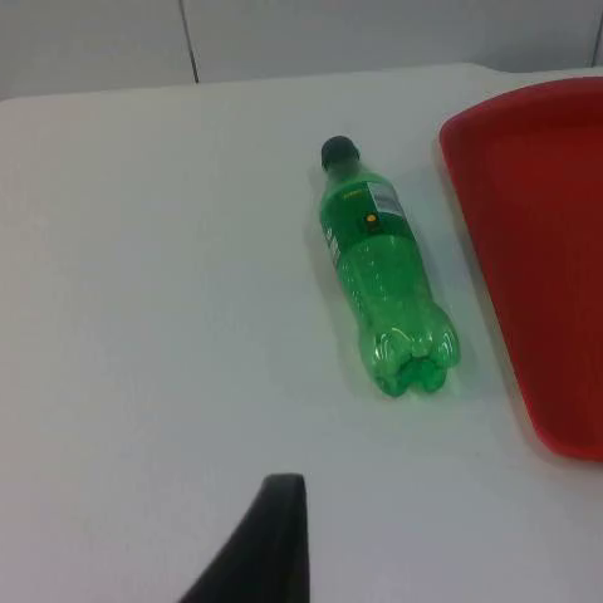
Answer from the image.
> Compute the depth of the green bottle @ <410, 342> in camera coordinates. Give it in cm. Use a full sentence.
The distance from the camera to the green bottle @ <410, 342> is 47.8 cm.
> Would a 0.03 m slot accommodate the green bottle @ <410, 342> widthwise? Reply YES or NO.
NO.
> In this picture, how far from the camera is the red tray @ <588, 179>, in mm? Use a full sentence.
The camera sees the red tray @ <588, 179> at a depth of 636 mm.
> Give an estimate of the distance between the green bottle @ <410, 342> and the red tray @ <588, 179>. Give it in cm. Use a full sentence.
In the real scene, the green bottle @ <410, 342> and the red tray @ <588, 179> are separated by 26.1 cm, point to point.
